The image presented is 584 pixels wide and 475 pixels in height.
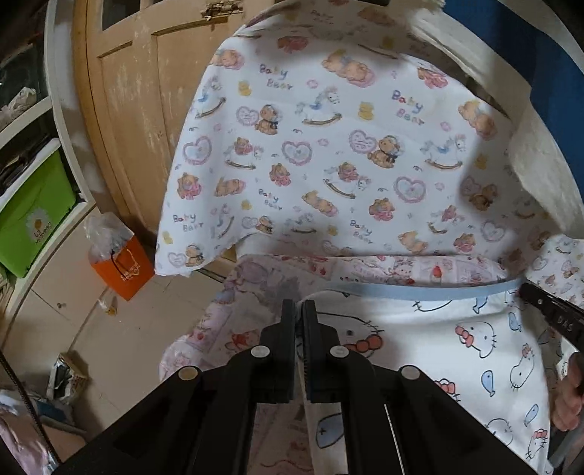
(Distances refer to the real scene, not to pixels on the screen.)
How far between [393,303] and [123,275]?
943 mm

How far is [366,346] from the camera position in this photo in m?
0.12

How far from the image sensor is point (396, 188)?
0.750 feet

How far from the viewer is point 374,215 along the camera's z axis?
26.4cm

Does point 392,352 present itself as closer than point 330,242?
Yes

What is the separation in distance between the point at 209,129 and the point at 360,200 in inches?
7.49

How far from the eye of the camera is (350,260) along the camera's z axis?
190 mm

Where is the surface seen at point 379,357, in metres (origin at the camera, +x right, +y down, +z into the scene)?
(0.054, 0.073, 0.121)

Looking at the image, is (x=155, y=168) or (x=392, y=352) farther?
(x=155, y=168)

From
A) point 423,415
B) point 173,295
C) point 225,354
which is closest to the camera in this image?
point 423,415

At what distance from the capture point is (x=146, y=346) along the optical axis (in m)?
0.67

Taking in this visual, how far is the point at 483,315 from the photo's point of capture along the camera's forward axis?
0.14 meters

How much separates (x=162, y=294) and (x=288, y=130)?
865 mm

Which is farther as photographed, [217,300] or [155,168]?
[155,168]

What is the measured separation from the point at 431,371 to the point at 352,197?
0.20 m

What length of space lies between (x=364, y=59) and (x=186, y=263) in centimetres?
32.1

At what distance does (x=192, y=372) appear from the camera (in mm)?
64

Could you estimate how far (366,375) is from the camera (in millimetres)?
63

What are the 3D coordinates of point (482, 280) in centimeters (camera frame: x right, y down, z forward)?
(19.5, 4.2, 17.4)

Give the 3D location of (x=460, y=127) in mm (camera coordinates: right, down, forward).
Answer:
(155, -103, 153)

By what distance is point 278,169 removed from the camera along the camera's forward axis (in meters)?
0.27

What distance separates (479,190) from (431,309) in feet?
0.48

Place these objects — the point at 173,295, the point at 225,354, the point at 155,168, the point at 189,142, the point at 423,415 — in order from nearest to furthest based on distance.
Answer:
the point at 423,415
the point at 225,354
the point at 189,142
the point at 155,168
the point at 173,295
